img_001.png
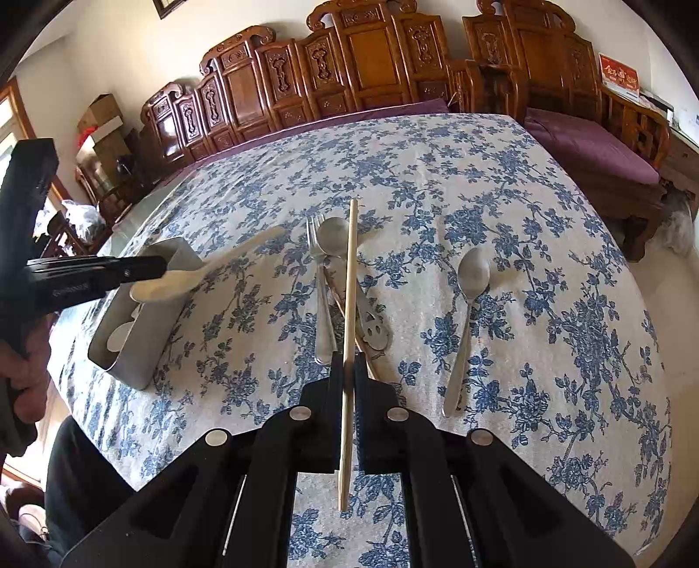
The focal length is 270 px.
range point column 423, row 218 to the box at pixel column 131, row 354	36.2 centimetres.
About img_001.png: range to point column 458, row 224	26.6 centimetres.
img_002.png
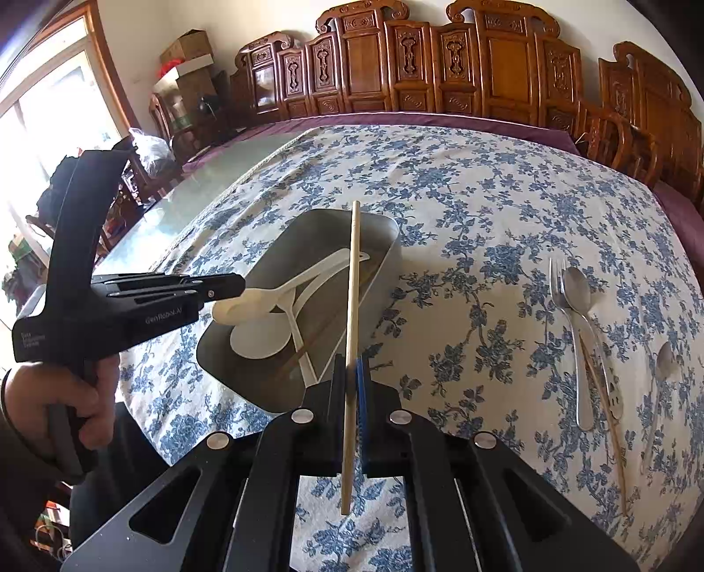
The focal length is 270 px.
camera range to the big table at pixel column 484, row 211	32.2 centimetres.
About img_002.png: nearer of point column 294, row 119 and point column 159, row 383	Point column 159, row 383.
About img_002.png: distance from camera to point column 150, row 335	10.6 centimetres.
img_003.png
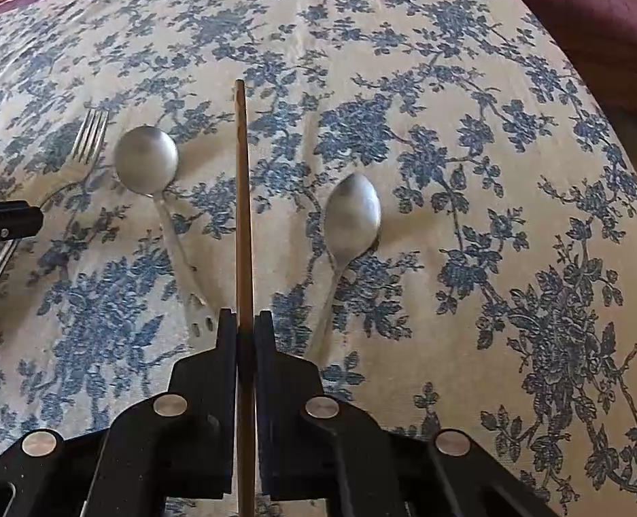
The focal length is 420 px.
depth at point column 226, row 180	24.1 centimetres.
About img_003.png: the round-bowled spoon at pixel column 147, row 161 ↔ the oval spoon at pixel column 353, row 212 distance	13.7 centimetres.
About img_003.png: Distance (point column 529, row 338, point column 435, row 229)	7.4 centimetres.
